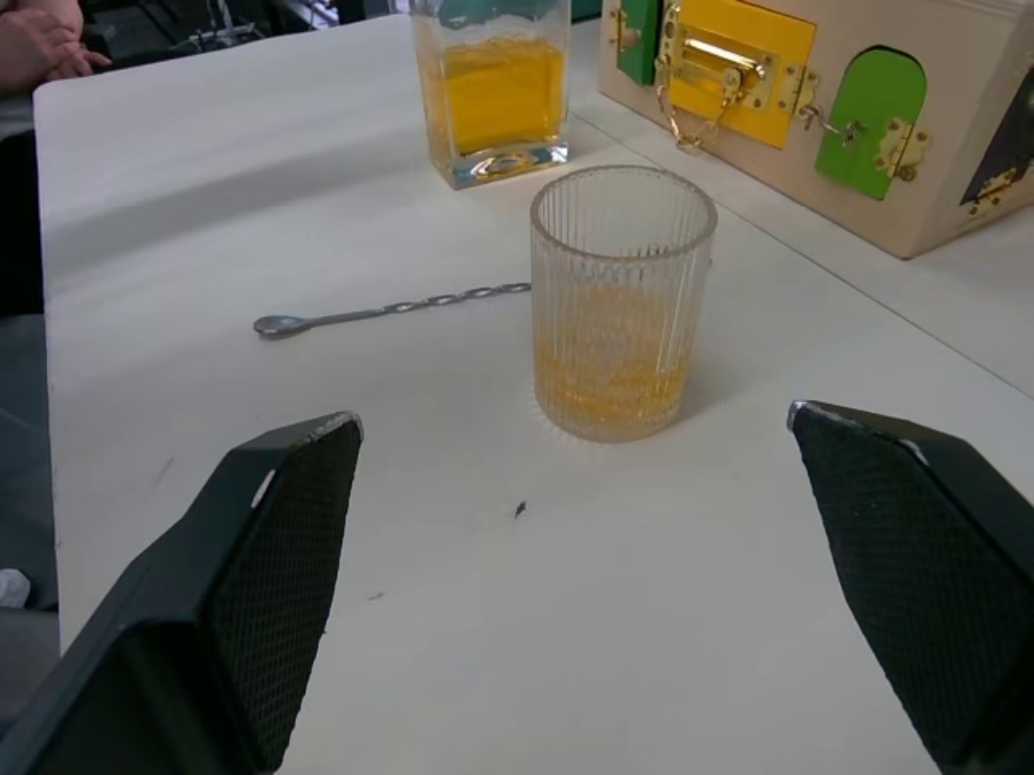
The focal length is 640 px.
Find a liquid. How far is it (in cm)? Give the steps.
Location: (493, 92)
Edges: (423, 98), (562, 79)
Span in the image = √((562 - 423)² + (98 - 79)²) = 140 px
Actual span ≈ 9.1 cm
Depth = focal length × actual span / span in the image = 640 × 9.1 / 140 = 41.6 cm
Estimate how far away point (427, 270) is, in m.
0.365
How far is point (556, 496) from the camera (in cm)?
25.4
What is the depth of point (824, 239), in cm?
37.4
